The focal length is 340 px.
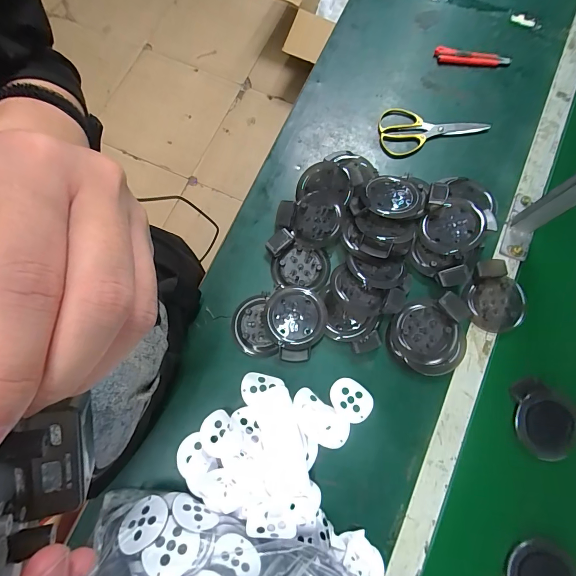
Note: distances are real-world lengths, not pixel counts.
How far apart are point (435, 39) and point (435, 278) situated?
0.477m

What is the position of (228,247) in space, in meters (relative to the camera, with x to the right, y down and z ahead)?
(-0.096, -0.065, 0.544)

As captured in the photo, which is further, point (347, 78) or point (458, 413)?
point (347, 78)

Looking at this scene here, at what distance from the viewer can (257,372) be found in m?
0.488

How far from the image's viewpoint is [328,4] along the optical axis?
4.646ft

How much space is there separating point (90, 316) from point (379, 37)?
2.482ft

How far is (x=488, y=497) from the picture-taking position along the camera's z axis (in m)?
0.779

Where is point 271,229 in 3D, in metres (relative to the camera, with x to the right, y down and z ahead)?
(-0.026, -0.094, 0.537)

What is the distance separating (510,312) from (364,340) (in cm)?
22.1

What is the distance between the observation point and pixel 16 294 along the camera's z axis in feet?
0.253

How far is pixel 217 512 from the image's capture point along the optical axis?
439 millimetres

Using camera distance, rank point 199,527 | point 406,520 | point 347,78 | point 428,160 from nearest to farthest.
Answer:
point 199,527, point 406,520, point 428,160, point 347,78

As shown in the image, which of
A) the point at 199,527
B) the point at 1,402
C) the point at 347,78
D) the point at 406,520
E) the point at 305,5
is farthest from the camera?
the point at 305,5

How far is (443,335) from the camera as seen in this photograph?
46.4 cm

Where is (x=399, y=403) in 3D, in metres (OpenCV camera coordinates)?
(0.158, 0.164, 0.478)

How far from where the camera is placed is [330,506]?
0.453 meters

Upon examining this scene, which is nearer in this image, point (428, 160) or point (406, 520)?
point (406, 520)

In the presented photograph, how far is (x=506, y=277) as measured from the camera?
0.506 m

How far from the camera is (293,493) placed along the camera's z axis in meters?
0.443

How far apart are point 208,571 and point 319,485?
16.2cm

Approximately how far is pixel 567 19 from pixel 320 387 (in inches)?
32.38

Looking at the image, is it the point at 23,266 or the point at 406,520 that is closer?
the point at 23,266

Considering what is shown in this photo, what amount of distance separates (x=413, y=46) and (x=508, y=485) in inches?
37.11
